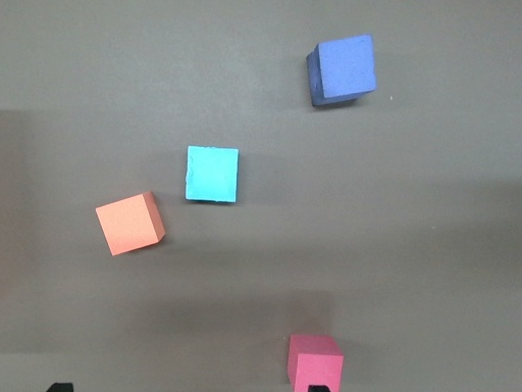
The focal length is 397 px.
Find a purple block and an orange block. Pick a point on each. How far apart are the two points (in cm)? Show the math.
Purple block: pixel (343, 70), depth ≈ 43.0 cm
Orange block: pixel (130, 224), depth ≈ 46.6 cm
Offset in the image plane ≈ 29.3 cm
Depth offset = 46.6 − 43.0 = 3.6 cm
Straight-line distance = √(offset in the image plane² + depth offset²) = √(29.3² + 3.6²) = 29.5 cm
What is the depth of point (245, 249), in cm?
53.3
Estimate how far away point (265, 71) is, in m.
0.487
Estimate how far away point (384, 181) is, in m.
0.513
